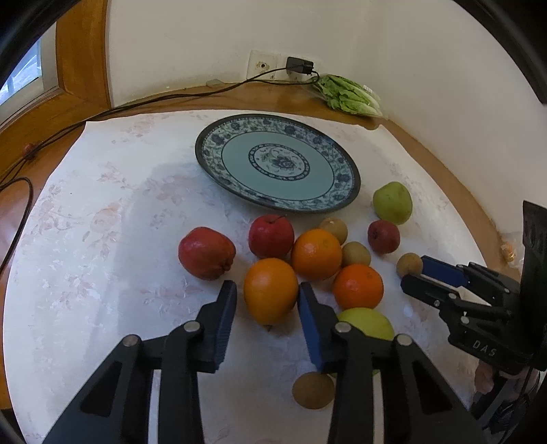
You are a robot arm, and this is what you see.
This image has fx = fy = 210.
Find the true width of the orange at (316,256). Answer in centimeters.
3cm

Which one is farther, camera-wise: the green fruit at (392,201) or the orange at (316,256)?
the green fruit

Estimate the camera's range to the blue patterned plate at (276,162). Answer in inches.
8in

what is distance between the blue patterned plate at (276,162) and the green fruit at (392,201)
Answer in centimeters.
13cm

